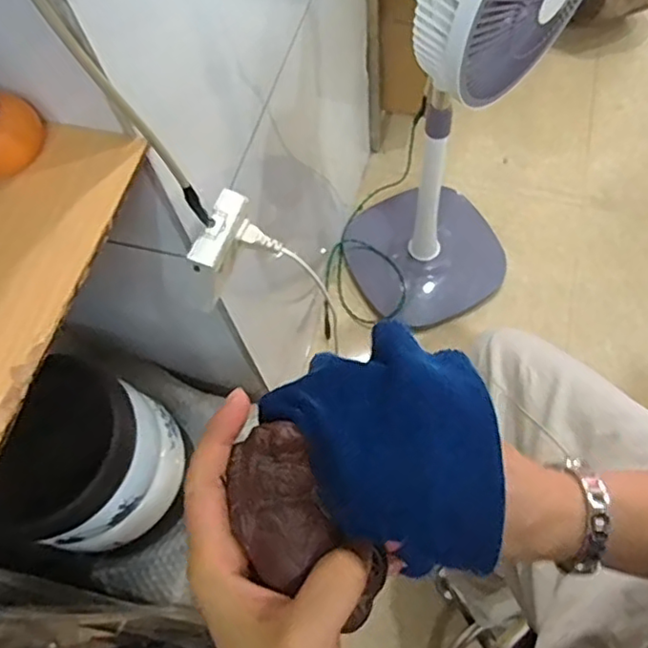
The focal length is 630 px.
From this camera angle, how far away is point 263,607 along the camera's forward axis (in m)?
0.279

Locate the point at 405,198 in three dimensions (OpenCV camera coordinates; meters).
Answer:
(0.173, -0.264, 1.302)

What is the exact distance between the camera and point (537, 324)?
3.899ft

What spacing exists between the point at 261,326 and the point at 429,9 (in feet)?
2.286

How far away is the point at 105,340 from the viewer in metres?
1.002

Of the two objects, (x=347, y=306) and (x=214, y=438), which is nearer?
(x=214, y=438)

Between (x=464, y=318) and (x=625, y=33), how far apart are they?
0.872 m

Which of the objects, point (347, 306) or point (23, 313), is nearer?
point (23, 313)

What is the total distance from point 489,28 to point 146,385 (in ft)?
2.297

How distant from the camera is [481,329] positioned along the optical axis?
3.910 feet

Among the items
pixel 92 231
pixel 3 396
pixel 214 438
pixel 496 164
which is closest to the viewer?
pixel 214 438

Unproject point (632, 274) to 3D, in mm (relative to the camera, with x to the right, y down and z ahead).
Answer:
(623, -101, 1214)

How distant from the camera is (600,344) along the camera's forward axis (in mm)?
1169

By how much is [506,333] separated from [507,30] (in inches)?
12.14

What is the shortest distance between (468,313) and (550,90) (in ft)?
2.014

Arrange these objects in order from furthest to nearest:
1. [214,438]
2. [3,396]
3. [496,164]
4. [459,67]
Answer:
[496,164] > [459,67] > [3,396] > [214,438]

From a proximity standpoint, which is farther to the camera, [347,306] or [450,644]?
[347,306]

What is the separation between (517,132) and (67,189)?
3.775 ft

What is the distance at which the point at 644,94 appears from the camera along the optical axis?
1374mm

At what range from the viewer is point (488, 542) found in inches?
10.73

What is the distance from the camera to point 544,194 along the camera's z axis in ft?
4.231

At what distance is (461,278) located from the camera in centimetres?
121.9

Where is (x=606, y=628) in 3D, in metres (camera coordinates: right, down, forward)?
(0.193, 0.206, 0.424)
